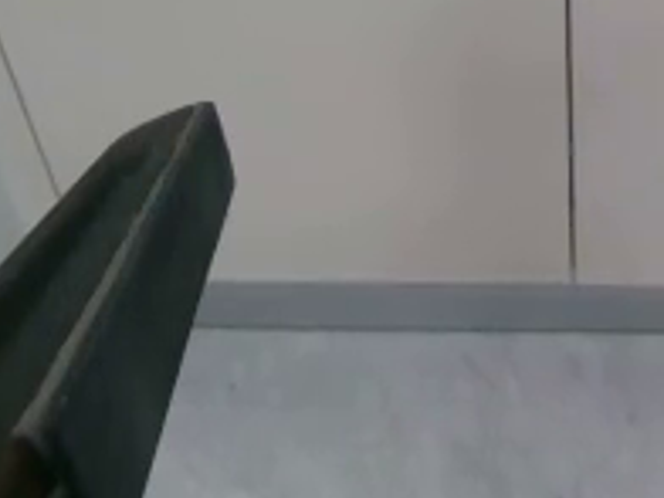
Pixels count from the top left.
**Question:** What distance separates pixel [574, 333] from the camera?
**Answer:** About 99.7 centimeters.

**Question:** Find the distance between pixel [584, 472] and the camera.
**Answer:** Looks like 89.3 centimeters.

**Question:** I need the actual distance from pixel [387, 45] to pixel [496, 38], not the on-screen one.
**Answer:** I get 7.6 centimeters.

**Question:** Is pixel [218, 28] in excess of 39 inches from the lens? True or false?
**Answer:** false

